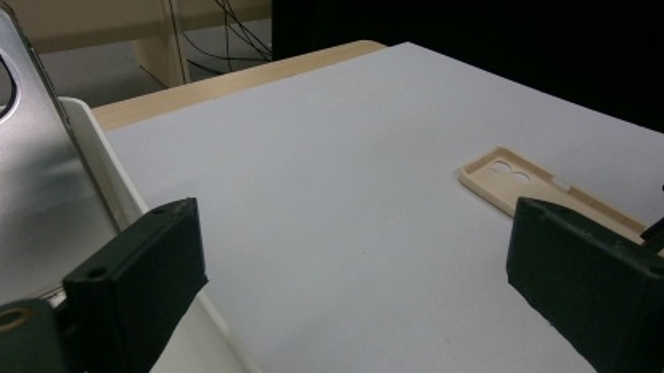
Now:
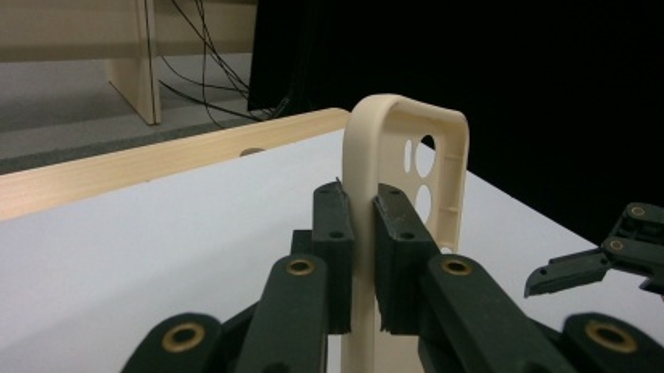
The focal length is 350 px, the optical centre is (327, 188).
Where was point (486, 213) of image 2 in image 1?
[517, 105]
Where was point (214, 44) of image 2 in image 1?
[234, 11]
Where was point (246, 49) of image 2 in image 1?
[265, 13]
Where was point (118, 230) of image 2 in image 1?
[201, 132]
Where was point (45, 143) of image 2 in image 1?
hidden
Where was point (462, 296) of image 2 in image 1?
on the gripper
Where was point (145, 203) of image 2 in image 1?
[217, 114]
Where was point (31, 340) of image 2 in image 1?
[161, 197]
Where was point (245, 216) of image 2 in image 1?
[301, 118]
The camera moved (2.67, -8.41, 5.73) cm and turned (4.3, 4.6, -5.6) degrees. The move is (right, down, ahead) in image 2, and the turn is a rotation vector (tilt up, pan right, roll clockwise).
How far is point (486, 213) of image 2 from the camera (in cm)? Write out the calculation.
Match in image 1: (517, 105)
Lens distortion: small
With the camera's turn undone = (517, 105) rotated by (-4.3, -4.6, 5.6) degrees = (485, 151)
Parallax in y = 151 - 213 = -62 px
Pixels from centre = 151 - 188 = -37 px
Depth = (focal length * move down - pixels from centre * move ahead) / parallax = (350 * (-8.41) - (-37) * 5.73) / (-62) = (-2943.5 - (-212.01)) / (-62) = -2731.49 / (-62) = 44.1 cm
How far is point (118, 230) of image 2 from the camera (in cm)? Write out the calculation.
Match in image 1: (201, 132)
Lens distortion: small
With the camera's turn undone = (201, 132) rotated by (-4.3, -4.6, 5.6) degrees = (175, 144)
Parallax in y = 144 - 230 = -86 px
Pixels from centre = 144 - 188 = -44 px
Depth = (focal length * move down - pixels from centre * move ahead) / parallax = (350 * (-8.41) - (-44) * 5.73) / (-86) = (-2943.5 - (-252.12)) / (-86) = -2691.38 / (-86) = 31.3 cm
